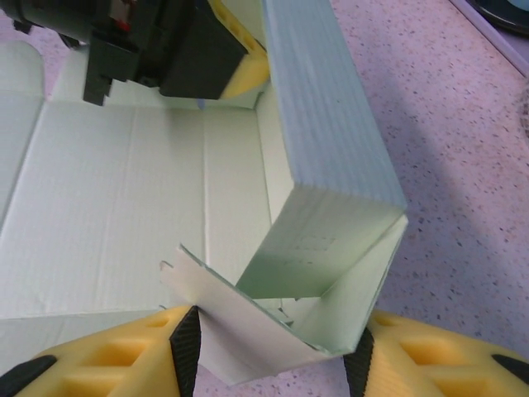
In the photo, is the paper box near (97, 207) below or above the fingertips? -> above
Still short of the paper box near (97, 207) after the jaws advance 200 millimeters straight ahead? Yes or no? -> no
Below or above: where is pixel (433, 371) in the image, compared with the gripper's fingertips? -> below
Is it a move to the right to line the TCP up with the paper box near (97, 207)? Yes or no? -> no
